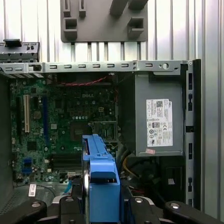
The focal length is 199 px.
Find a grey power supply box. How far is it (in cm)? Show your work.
Pixel: (159, 119)
Opposite edges: (152, 75), (152, 154)
Span in pixels = 154 - 75 = 79 px
Physical span ≈ 12.9 cm
Distance from the camera = focal length * physical span / span in pixels = 199 * 12.9 / 79 = 32.5 cm
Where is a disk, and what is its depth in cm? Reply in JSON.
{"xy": [100, 177], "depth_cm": 13.8}
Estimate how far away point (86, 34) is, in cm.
46.9
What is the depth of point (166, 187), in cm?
43.2
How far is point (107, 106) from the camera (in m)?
0.462
